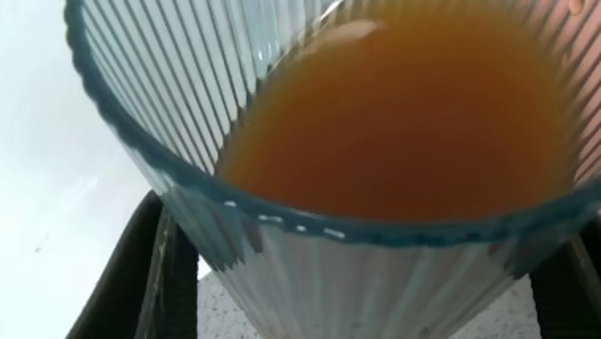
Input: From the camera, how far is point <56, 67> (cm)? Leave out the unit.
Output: 21.1
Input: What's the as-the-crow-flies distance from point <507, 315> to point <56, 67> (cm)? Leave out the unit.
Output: 22.4
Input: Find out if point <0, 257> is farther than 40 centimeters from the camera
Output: No.
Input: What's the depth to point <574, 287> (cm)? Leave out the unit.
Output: 8.7
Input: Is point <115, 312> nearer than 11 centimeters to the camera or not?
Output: Yes.
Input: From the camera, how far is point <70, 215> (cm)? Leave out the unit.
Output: 29.5
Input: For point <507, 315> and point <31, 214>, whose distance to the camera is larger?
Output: point <31, 214>
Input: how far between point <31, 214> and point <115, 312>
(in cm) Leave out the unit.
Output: 22.7
